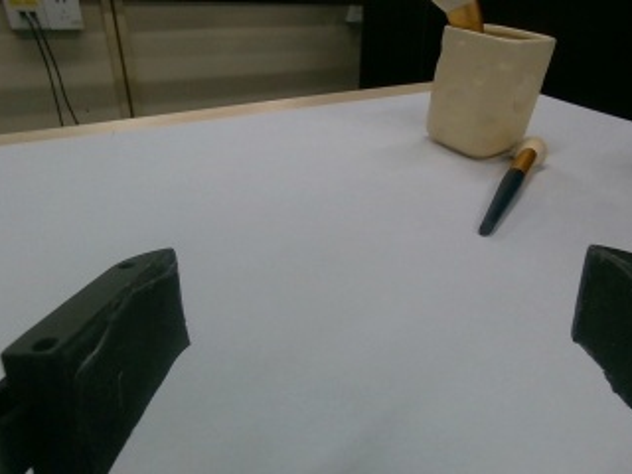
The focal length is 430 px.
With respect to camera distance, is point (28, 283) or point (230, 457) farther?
point (28, 283)

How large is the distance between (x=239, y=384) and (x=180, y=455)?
36 millimetres

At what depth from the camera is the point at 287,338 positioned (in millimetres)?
210

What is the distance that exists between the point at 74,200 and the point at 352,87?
5.669ft

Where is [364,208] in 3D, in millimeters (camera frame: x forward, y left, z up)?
(318, -36, 21)

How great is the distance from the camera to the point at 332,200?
32.4 centimetres

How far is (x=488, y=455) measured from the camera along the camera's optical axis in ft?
0.54

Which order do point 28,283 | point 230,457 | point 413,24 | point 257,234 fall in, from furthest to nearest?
point 413,24
point 257,234
point 28,283
point 230,457

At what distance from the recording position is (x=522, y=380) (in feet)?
0.64

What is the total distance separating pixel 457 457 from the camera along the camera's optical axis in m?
0.16

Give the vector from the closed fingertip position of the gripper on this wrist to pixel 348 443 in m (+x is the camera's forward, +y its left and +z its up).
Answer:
(0.054, 0.002, -0.073)

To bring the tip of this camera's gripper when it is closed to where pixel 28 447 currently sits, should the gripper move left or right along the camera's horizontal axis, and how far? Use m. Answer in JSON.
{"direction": "left", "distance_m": 0.055}

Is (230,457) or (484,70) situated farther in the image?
(484,70)

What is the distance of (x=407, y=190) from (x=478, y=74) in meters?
0.13

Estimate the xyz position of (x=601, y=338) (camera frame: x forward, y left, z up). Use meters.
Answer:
(0.084, -0.058, -0.021)

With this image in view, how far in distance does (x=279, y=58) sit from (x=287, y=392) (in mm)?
1624

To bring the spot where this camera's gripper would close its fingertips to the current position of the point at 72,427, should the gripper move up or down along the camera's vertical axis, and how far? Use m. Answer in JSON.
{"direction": "down", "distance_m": 0.019}

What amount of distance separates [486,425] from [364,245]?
0.434ft

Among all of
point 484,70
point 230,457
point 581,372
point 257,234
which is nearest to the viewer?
point 230,457

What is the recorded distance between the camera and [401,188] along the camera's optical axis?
1.141ft

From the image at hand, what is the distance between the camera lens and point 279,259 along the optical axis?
26.1cm

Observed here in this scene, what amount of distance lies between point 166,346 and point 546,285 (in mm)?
241

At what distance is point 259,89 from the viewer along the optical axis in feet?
5.40

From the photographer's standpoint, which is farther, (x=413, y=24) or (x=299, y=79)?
(x=299, y=79)

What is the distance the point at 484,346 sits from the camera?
21.2cm

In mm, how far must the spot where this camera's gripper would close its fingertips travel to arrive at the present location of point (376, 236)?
179

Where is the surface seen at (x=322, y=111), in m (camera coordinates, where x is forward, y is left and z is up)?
(0.485, -0.008, 0.142)
